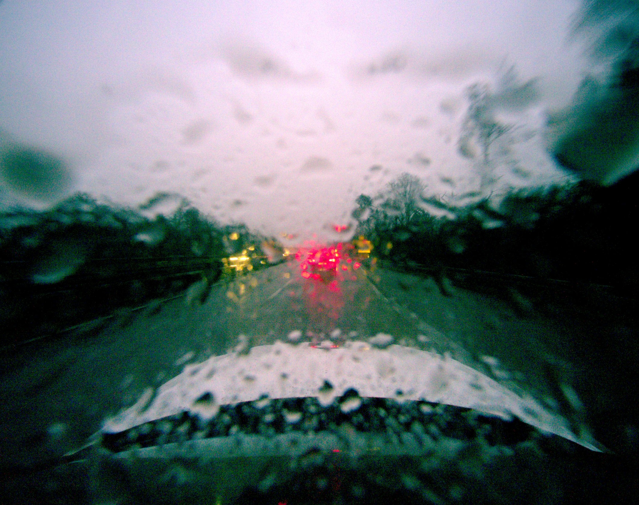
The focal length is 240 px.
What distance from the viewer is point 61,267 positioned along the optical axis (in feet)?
22.1

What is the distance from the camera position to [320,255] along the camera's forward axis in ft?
46.6

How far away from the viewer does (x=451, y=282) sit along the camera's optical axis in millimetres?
11422

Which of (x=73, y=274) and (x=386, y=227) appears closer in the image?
(x=73, y=274)

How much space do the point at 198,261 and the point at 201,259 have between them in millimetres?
507

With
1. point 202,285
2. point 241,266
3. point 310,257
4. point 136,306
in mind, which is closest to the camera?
point 136,306

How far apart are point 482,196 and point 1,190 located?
4891 cm

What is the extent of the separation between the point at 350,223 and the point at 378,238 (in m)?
5.92

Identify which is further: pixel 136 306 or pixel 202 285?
pixel 202 285

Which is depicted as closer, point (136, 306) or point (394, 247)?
point (136, 306)

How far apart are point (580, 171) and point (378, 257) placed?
3431 cm

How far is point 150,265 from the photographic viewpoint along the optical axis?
34.2 ft

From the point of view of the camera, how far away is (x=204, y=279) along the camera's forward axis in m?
12.9

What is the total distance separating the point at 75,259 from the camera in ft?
23.6

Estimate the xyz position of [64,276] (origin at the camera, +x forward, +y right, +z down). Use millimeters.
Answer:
(7381, -8008, 758)

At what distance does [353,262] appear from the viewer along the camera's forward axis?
45.3 m

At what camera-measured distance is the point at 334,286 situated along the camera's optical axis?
1410 cm

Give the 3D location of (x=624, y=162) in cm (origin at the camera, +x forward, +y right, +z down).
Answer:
(972, 1223, -355)

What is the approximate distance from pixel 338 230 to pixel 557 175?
35.6 metres

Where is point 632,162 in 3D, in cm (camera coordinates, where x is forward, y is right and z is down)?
(962, 1242, -352)

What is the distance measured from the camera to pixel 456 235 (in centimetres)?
2754

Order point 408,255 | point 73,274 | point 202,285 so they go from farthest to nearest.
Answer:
point 408,255 > point 202,285 > point 73,274

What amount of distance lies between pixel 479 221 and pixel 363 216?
20815mm
